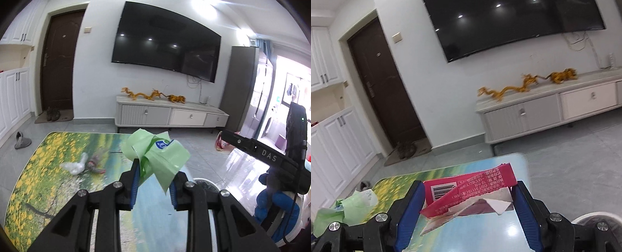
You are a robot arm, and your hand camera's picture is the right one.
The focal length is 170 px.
1. Is the point at (560,75) more remote from the camera than the point at (424,133)?
No
2. farther from camera: the pink carton at pixel (468,190) than the point at (543,31)?
No
3. Which is farther from the spot the photo was taken from, the point at (569,87) or the point at (607,193)?
That would be the point at (569,87).
